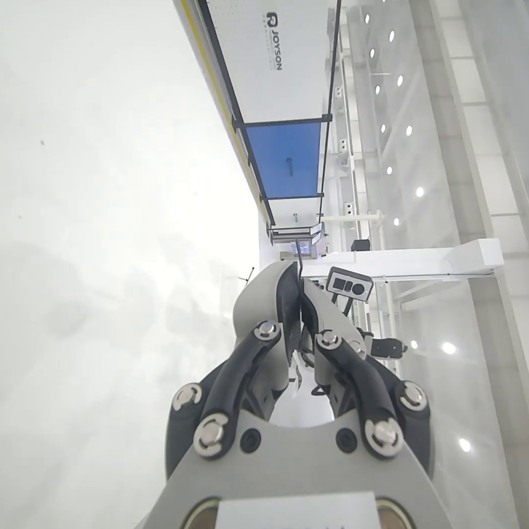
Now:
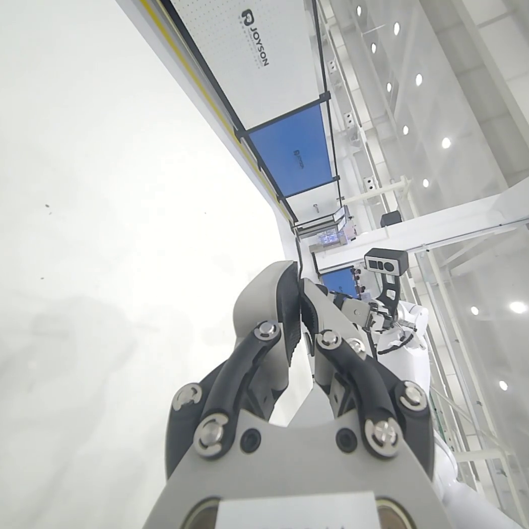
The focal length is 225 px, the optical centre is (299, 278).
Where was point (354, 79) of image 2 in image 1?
[355, 111]
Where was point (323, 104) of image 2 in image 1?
[324, 123]
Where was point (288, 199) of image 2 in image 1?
[270, 202]
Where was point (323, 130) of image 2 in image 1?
[318, 147]
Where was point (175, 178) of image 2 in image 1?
[174, 150]
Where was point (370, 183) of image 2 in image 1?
[349, 208]
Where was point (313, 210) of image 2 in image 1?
[292, 218]
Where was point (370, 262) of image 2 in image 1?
[336, 280]
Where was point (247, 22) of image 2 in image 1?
[270, 23]
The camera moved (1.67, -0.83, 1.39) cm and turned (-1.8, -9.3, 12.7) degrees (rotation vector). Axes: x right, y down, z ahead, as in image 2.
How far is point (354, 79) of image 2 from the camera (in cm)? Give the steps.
Match in image 1: (355, 111)
Lens distortion: small
Corrected for the turn = (355, 111) rotated by (1.8, 9.3, -12.7) degrees = (355, 79)
Parallax in x = 355 − 354 = 1 px, too small to triangulate
Depth ≈ 569.4 cm
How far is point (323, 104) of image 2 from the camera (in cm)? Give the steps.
Match in image 1: (324, 123)
Lens distortion: small
Corrected for the turn = (324, 123) rotated by (1.8, 9.3, -12.7) degrees = (325, 103)
Parallax in x = 325 − 323 = 2 px, too small to triangulate
Depth ≈ 212.1 cm
